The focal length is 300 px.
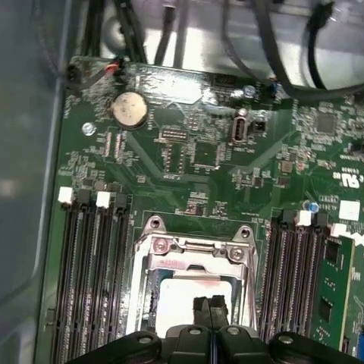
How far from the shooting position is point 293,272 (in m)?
0.183

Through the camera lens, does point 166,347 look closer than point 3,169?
Yes

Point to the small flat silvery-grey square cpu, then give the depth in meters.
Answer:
[177,307], 0.173 meters

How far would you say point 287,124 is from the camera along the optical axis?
18.8 centimetres

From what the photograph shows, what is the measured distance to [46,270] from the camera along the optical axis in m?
0.180

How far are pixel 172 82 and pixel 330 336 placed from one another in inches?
6.82

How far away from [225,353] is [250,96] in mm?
144

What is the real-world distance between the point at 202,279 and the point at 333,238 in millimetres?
80

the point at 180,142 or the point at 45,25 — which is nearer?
the point at 45,25

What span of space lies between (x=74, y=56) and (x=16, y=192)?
9.1 centimetres

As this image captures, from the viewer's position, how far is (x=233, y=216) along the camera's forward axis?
0.186m

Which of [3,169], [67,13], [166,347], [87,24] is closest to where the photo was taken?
[166,347]

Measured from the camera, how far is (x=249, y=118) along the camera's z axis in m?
0.185

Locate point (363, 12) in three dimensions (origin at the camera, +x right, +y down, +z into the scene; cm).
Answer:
(12.4, -11.6, 20.1)

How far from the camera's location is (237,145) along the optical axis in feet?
0.610

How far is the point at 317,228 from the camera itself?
17.4cm

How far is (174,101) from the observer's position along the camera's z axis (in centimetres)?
18.5

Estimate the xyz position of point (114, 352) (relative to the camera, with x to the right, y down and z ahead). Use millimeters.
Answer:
(-21, 53, 93)

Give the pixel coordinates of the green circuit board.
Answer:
(199, 152)
